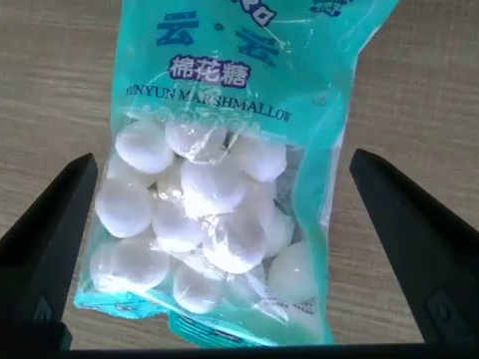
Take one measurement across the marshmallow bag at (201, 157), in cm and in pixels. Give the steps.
Physical size ≈ 9.9 cm
Edges: (113, 143), (334, 178)
Size in pixels = √((334 − 113)² + (178 − 143)²) = 224 px
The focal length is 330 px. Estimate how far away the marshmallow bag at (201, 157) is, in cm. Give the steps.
Depth = focal length × physical size ÷ size in pixels = 330 × 9.9 ÷ 224 = 14.6 cm
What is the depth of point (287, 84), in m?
0.13
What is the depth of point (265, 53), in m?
0.13
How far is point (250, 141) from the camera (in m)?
0.13
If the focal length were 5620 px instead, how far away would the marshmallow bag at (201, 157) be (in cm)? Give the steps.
Depth = focal length × physical size ÷ size in pixels = 5620 × 9.9 ÷ 224 = 248.4 cm
